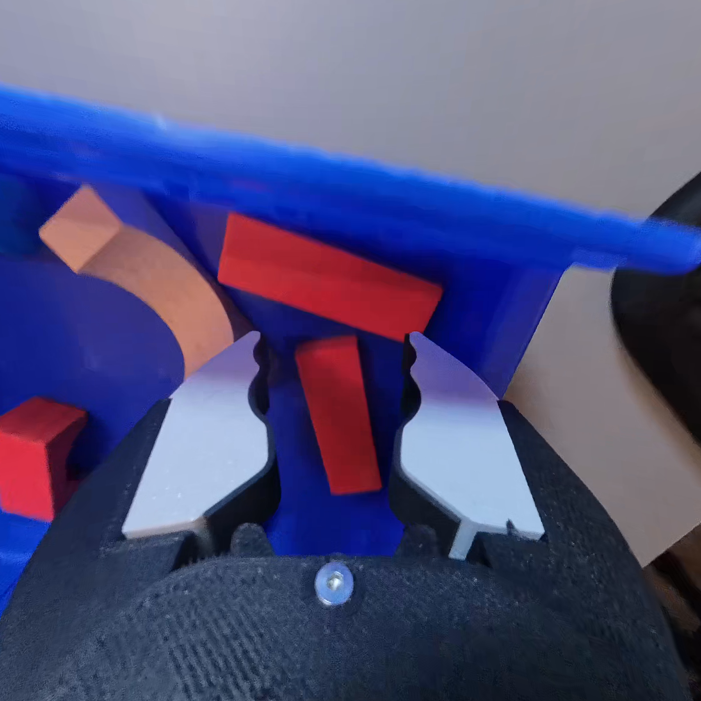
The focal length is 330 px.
(1) If you measured from the camera, how much farther would the point at (23, 206) be than the point at (136, 489), in cm? Just the number.
Solution: 6.4
(2) Distance of the point at (579, 378) from the lens, in cm? Just the number.
Solution: 17.3
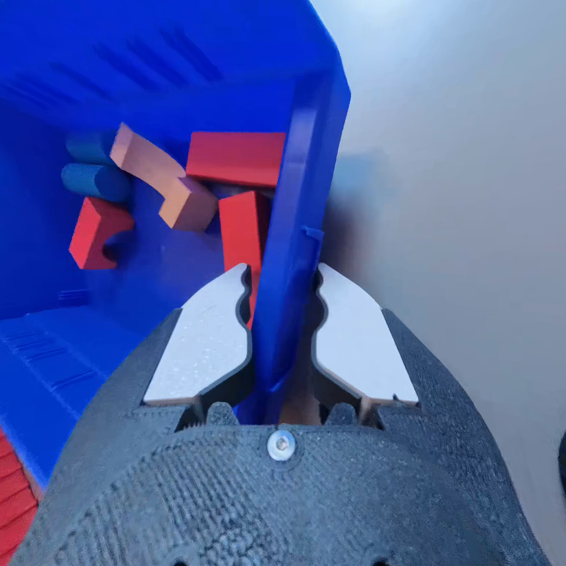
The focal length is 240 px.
(3) If you measured from the camera, how much farther would the point at (491, 144) be than the point at (430, 405), in cm? Just the number.
Solution: 4.4
(4) Distance of the point at (269, 55) from the lens, in cm? Just the number.
Solution: 9.3
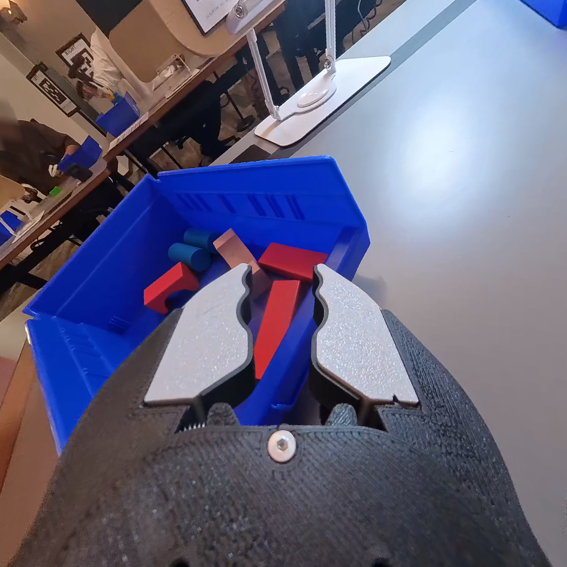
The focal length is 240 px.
(5) If you measured from the camera, how much farther would the point at (447, 102) be than the point at (274, 334), in cm? Just the number.
Solution: 9.0
(6) Distance of the point at (9, 312) from the lens, in cm? Just the number.
Solution: 305.4
